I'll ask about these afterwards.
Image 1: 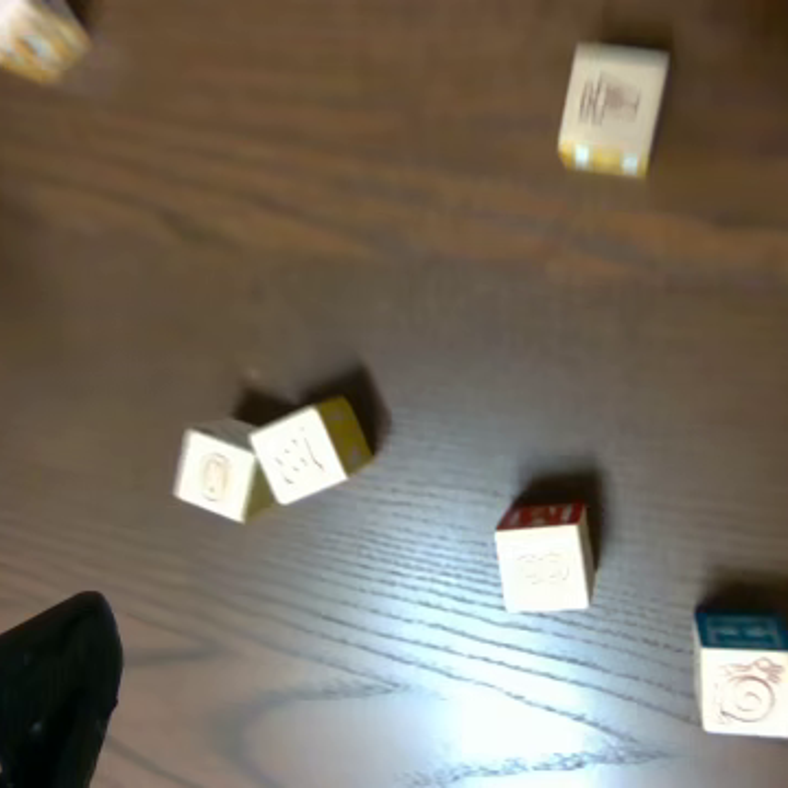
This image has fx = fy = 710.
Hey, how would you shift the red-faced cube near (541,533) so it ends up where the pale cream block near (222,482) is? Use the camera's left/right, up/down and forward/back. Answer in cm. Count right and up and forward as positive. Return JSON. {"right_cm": -12.1, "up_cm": 1.4, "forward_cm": 3.0}
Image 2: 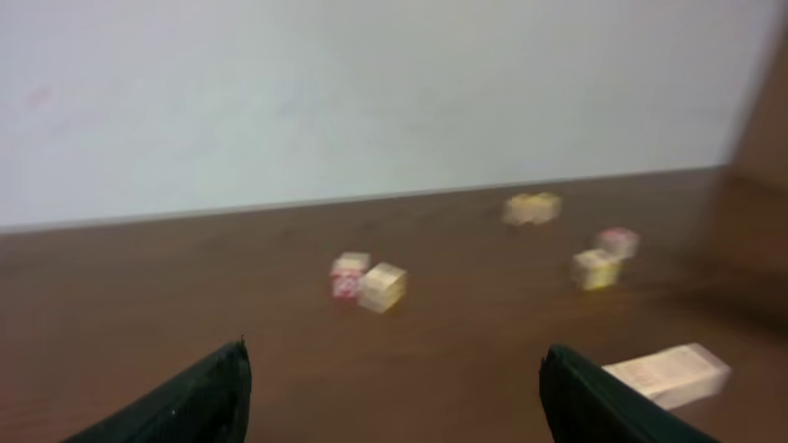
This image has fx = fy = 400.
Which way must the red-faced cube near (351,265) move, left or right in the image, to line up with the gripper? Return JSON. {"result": "right"}
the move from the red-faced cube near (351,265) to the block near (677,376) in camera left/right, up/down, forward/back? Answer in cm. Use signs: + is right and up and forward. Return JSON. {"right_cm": 26.4, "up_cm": -7.3, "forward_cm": -11.5}
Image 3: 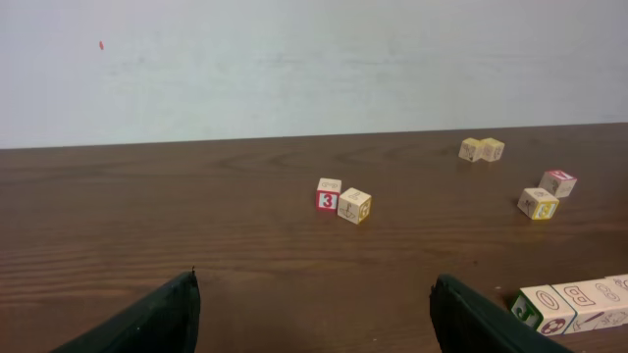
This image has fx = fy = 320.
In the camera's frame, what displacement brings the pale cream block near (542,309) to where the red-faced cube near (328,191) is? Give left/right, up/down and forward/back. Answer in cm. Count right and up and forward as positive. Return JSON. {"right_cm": -17.1, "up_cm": 9.0, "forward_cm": 14.5}
